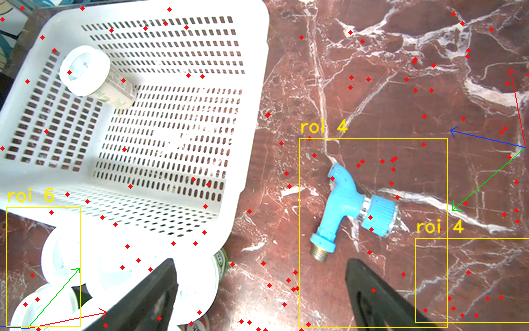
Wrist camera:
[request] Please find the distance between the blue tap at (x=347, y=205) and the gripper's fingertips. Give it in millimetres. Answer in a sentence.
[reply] It's 155 mm.
